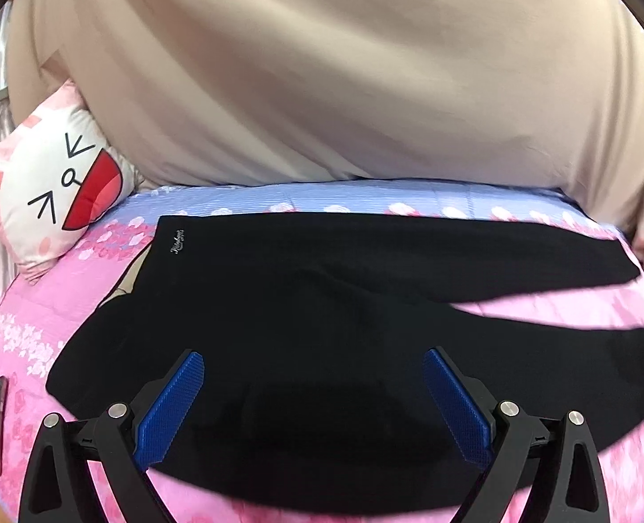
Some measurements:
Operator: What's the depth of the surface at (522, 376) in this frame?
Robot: approx. 17.5 cm
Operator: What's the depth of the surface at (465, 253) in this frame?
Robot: approx. 29.7 cm
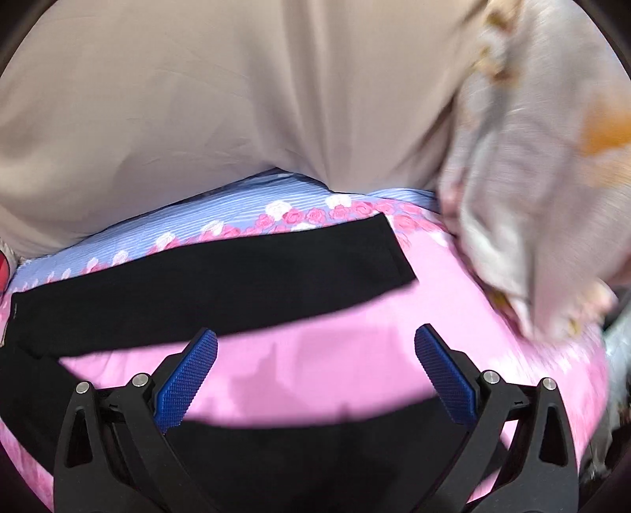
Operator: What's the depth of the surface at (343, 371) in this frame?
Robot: approx. 19.0 cm
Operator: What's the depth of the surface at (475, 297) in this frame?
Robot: approx. 22.2 cm
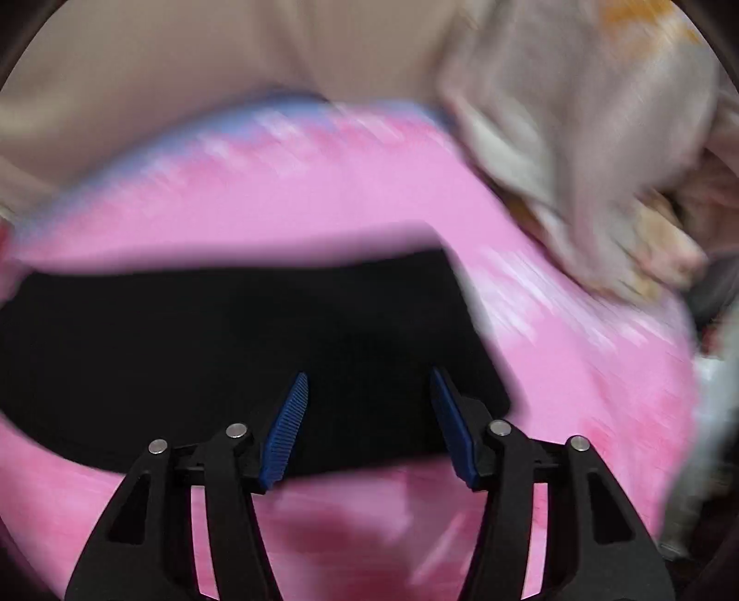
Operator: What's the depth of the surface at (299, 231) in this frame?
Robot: approx. 20.7 cm
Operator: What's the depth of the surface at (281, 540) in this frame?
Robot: approx. 9.4 cm
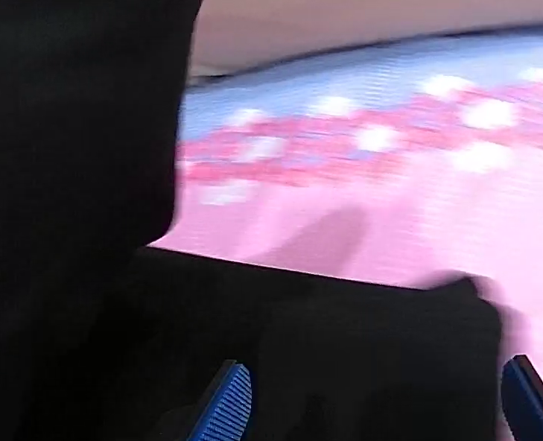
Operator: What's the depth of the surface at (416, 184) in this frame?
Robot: approx. 29.8 cm
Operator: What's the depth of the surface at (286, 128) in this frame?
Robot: approx. 40.6 cm
